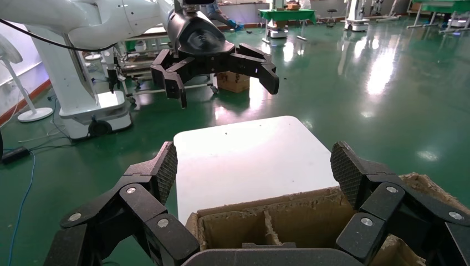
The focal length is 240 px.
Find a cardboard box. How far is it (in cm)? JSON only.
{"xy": [234, 82], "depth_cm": 298.5}
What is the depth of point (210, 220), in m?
0.368
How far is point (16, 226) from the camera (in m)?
1.416
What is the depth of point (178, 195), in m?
0.764
